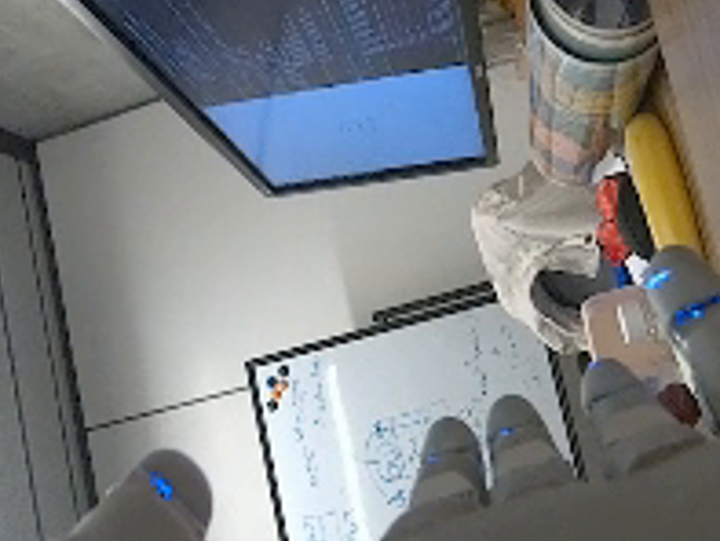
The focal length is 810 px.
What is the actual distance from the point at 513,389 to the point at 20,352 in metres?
1.374

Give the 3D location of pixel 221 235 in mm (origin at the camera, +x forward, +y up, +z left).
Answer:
(2479, 95, 423)

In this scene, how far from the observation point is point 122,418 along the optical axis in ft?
8.125

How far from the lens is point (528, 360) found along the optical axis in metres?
1.929

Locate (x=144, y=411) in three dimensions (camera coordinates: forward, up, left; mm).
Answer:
(2468, -398, 657)

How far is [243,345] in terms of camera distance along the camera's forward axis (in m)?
2.432

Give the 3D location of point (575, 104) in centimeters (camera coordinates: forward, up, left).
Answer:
(71.2, 13.3, -18.9)

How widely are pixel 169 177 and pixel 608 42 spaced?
2092 mm

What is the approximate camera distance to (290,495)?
2028mm

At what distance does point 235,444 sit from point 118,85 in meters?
1.014

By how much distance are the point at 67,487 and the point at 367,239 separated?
1094 millimetres

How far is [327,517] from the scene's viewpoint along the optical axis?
1999 millimetres

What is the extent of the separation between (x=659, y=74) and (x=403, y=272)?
166.9cm

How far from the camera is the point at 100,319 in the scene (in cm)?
252.5

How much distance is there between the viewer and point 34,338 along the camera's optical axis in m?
2.378

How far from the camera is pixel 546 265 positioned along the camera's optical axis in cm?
156.1

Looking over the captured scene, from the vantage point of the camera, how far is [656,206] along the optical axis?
703 mm
